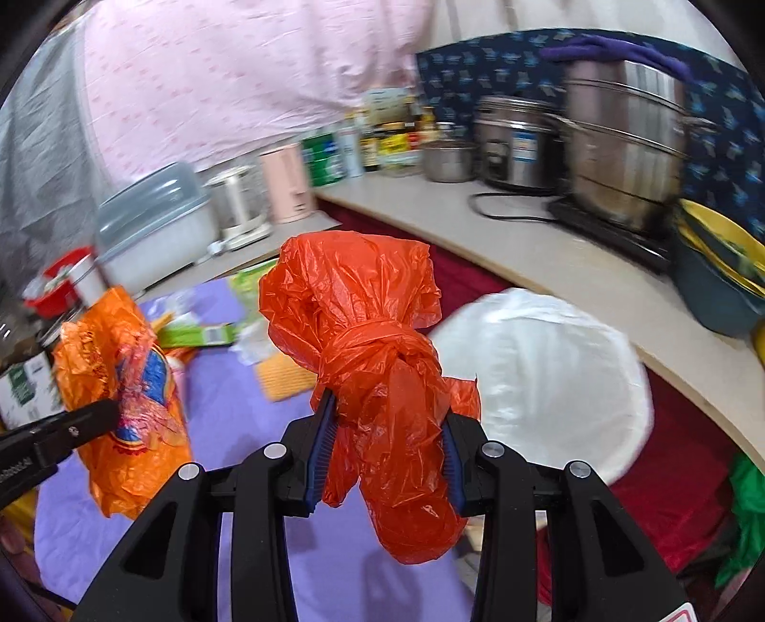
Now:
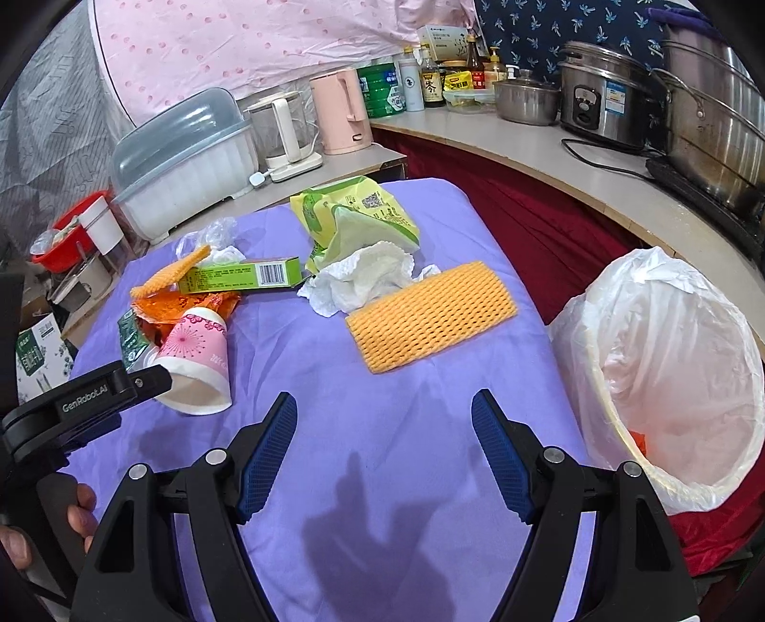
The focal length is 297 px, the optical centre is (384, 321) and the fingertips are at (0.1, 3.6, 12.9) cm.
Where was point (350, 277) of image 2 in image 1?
[261, 337]
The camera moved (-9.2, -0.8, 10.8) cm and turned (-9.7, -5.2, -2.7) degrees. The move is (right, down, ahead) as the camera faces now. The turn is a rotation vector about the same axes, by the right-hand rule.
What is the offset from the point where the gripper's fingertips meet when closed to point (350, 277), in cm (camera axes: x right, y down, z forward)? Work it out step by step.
In image 1: (261, 337)
Lens distortion: too large to triangulate
Depth by eye ≈ 25.0 cm
Right of the camera = (x - centre x) × depth / focal length = (350 - 384) × 25.0 / 297 = -2.9 cm
Down from the camera = (y - centre y) × depth / focal length = (277 - 321) × 25.0 / 297 = -3.7 cm
Offset = (right, down, depth) - fingertips = (-2.9, -3.7, 25.0) - (0.1, 3.6, 12.9) = (-3.0, -7.3, 12.1) cm
If I closed now, would that point be between the fingertips? no
